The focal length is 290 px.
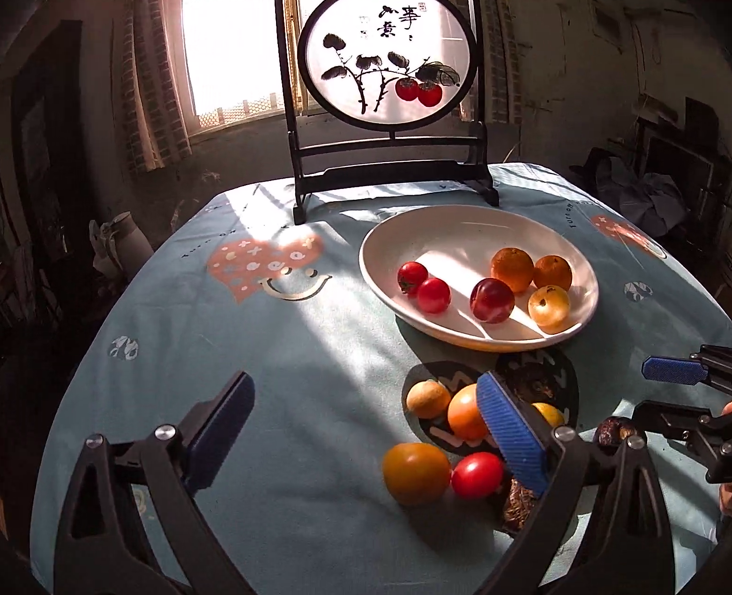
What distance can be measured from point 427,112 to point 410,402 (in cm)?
45.5

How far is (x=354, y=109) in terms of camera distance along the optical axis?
0.423 metres

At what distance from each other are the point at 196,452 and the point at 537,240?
393 mm

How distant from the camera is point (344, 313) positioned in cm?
26.8

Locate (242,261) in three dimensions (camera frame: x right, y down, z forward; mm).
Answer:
(-157, -46, 341)

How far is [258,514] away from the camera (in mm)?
131

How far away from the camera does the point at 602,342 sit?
0.669 feet

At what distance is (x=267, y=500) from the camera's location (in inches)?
5.46

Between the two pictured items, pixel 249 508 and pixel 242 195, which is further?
pixel 242 195

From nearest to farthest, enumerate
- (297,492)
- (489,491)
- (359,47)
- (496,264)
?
(489,491)
(297,492)
(496,264)
(359,47)

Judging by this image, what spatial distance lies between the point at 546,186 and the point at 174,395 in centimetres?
72.4

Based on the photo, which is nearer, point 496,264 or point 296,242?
point 496,264

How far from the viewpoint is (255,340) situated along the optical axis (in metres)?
0.244

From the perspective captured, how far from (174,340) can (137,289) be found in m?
0.150

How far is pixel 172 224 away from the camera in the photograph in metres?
0.852

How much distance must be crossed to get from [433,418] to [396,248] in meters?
0.205

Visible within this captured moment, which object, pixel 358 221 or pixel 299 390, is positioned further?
pixel 358 221

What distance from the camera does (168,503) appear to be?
39 millimetres

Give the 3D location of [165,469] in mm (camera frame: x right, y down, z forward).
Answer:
(-50, 43, 49)

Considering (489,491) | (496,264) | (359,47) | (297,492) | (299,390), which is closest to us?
(489,491)

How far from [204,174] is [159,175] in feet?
0.936

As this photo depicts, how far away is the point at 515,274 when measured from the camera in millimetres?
247

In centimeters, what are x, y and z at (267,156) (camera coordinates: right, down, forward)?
(-38.1, -54.3, 97.0)
